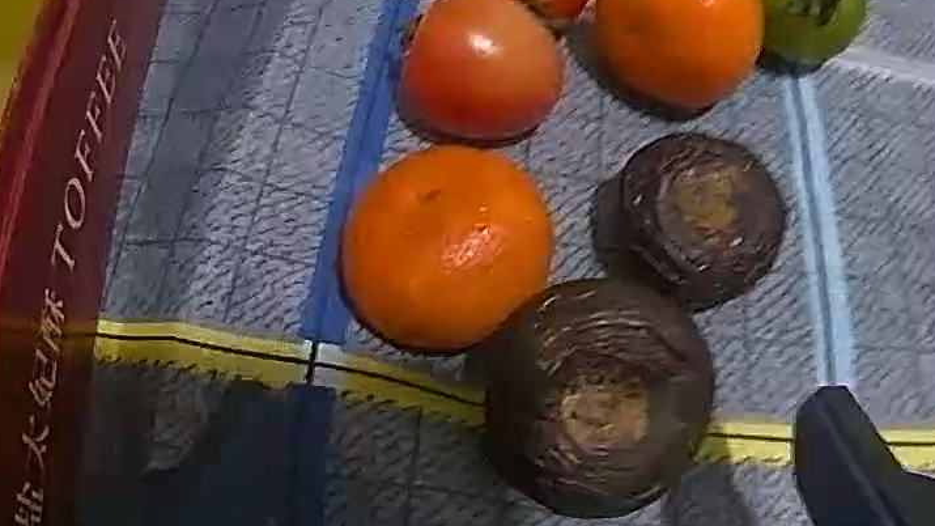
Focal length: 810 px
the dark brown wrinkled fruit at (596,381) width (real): 1.5 inches.
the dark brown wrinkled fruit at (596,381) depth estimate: 4.9 inches.
